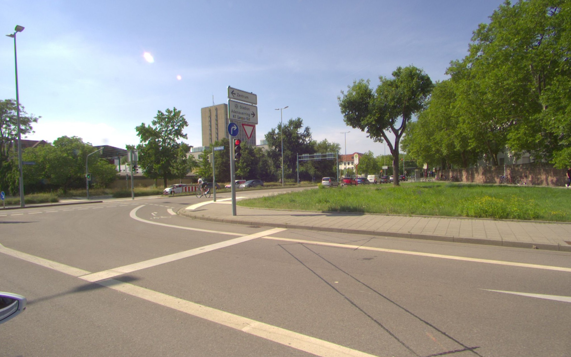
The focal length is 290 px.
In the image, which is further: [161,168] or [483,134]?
[161,168]

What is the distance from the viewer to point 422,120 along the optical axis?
157 feet

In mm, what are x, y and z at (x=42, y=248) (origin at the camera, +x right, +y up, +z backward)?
(-5941, -1637, -7161)

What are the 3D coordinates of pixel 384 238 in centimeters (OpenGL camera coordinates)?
(270, -156, -795)

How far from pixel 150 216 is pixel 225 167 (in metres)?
55.6

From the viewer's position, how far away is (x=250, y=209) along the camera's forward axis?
14423mm

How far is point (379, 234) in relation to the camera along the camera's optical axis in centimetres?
833

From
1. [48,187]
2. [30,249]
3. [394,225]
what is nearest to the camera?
[30,249]

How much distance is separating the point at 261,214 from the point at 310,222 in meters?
3.08

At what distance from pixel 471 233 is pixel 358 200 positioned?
7.29 meters

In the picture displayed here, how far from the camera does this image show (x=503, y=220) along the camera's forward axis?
9148mm

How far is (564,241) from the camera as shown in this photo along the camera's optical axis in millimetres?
6681

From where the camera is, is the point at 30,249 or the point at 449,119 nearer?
the point at 30,249

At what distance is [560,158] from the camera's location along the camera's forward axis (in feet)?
87.9

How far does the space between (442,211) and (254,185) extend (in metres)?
35.1

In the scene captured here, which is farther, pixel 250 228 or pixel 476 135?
pixel 476 135

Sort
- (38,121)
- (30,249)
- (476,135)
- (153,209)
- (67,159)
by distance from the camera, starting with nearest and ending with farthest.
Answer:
1. (30,249)
2. (153,209)
3. (476,135)
4. (67,159)
5. (38,121)

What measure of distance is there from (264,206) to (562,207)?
1207 cm

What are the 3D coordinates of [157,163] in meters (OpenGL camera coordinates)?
(-22.34, 2.56, -51.48)

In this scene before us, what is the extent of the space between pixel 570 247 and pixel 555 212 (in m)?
4.82

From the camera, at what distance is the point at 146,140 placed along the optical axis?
54.4 m

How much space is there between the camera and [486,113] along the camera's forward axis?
31133 millimetres

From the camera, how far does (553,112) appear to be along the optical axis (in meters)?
23.6
